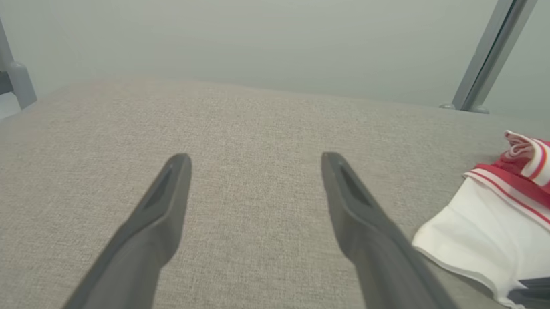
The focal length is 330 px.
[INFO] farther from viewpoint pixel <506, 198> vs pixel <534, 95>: Pixel <534, 95>
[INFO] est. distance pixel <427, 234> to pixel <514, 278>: 5.7 cm
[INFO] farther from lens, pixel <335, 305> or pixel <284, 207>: Pixel <284, 207>
